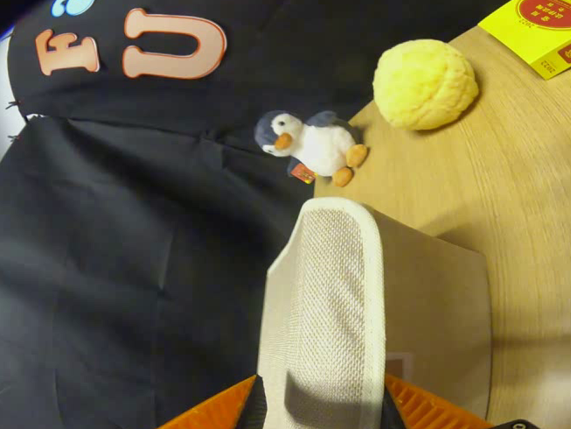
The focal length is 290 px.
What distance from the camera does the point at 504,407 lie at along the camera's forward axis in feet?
0.52

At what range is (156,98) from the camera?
793 mm

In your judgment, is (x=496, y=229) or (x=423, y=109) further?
(x=423, y=109)

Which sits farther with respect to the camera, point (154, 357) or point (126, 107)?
point (126, 107)

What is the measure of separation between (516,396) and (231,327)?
83.6cm

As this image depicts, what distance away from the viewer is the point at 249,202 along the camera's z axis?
1.02m

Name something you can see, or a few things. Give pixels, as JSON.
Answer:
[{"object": "wooden table", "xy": [558, 197]}]

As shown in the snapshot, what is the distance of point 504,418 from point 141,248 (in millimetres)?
968

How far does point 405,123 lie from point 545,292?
305mm

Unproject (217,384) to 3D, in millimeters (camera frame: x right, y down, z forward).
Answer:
(-238, 609, 750)

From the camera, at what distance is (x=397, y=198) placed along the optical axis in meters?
0.43

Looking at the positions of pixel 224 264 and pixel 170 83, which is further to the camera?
pixel 224 264

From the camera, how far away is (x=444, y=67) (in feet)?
0.94

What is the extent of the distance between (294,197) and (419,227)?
2.234 feet

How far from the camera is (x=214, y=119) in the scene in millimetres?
908

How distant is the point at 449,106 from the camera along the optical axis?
1.025 feet

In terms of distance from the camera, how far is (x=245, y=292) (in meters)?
0.92

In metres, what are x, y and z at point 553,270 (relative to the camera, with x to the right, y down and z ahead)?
(0.253, 0.046, 0.179)
